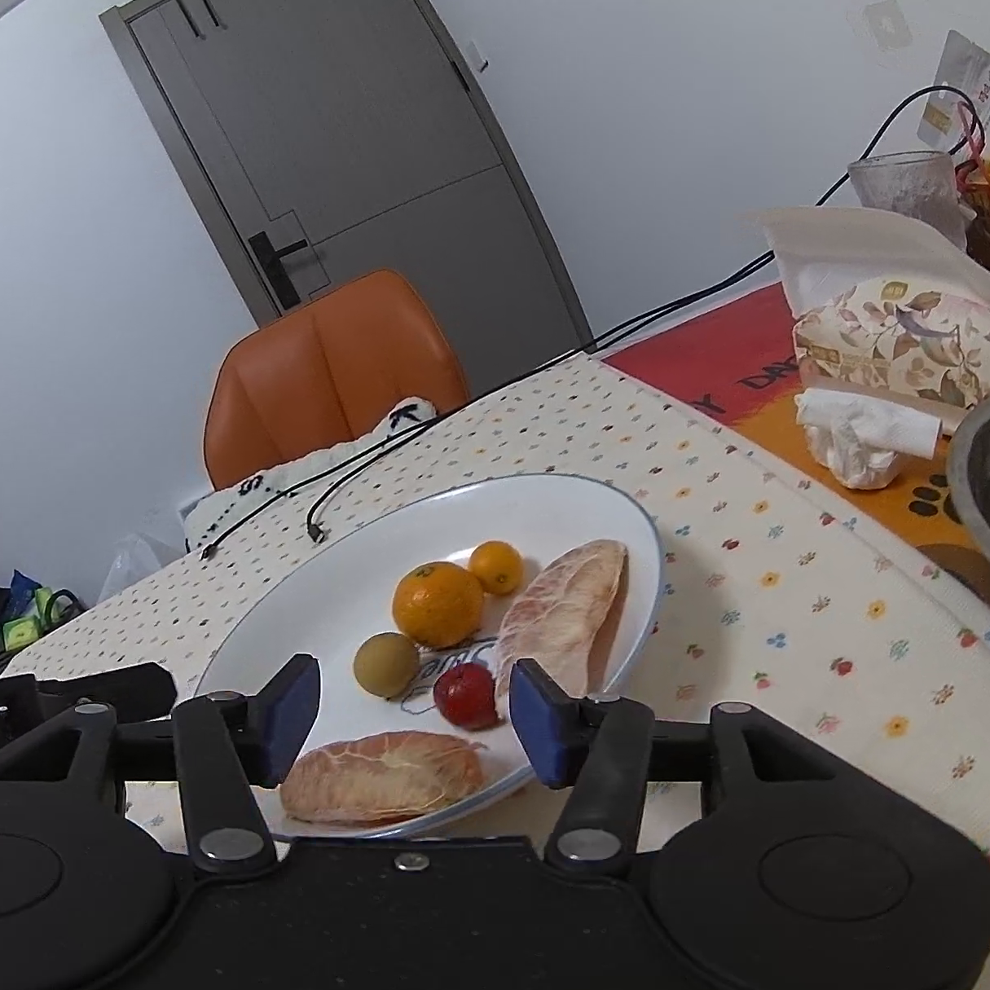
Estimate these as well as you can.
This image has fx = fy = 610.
Suppose a robot drags the white plate near (281, 638) a little to the right. Relative to the image, is that away from the centre or toward the centre?
toward the centre
If the photo were rotated 90 degrees clockwise, which would be further left: the large orange near (437, 603) or the peeled citrus segment?
the peeled citrus segment
